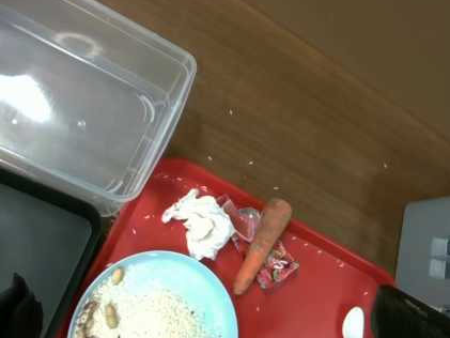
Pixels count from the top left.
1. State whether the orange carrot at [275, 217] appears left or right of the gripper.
right
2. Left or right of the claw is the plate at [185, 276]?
left
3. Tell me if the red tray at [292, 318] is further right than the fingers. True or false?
true
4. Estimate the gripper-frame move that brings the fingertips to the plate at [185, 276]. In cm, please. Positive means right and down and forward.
(-2.5, 21.0, 24.7)
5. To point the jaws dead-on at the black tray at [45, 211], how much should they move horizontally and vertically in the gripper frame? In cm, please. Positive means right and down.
(-18.0, 12.9)
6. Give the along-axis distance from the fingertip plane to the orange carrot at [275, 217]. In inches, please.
11.6
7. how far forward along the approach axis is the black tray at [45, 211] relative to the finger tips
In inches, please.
10.3
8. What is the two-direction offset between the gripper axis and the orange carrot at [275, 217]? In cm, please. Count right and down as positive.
(8.5, 15.8)
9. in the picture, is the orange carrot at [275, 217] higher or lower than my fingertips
higher
